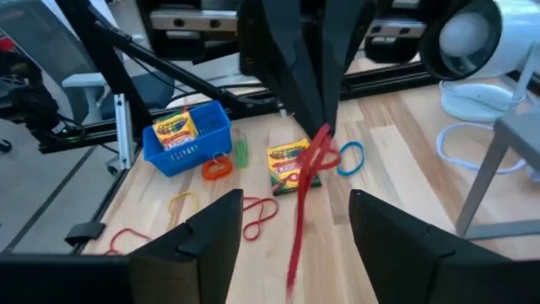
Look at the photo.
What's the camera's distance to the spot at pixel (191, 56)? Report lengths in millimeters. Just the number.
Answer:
181
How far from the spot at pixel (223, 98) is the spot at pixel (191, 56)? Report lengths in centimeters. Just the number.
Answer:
38.6
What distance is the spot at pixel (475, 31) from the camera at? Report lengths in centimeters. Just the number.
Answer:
36.3
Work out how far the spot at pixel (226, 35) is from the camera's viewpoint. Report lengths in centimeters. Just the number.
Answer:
16.9
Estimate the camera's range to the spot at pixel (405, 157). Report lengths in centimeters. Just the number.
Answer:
40.2
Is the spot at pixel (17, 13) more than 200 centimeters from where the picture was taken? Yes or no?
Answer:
No.
